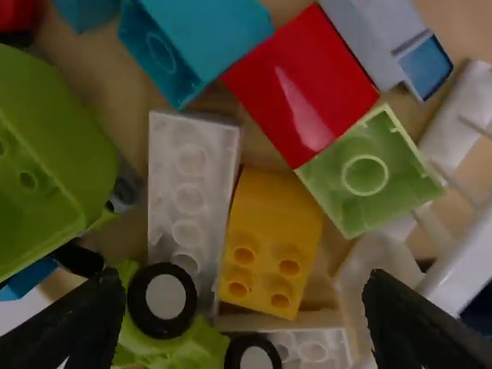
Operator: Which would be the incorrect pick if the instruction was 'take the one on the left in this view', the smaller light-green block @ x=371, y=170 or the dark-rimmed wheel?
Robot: the smaller light-green block
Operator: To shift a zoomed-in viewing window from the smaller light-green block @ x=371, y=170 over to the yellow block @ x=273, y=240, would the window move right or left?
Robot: left
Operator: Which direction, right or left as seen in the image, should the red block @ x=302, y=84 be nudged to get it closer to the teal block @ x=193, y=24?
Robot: left
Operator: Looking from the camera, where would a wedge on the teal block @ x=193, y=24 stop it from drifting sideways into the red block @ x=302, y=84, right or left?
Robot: right
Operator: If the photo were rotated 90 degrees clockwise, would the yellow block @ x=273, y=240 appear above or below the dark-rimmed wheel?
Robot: below
